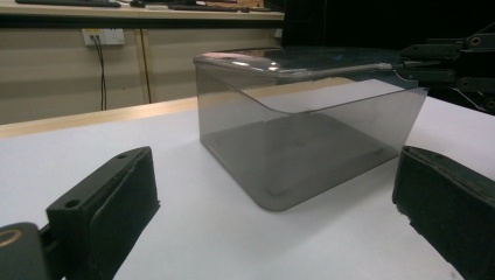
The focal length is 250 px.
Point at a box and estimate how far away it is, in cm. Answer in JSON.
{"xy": [308, 109], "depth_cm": 19.1}
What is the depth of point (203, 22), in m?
1.081
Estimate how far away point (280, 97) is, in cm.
18.8
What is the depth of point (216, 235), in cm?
20.4
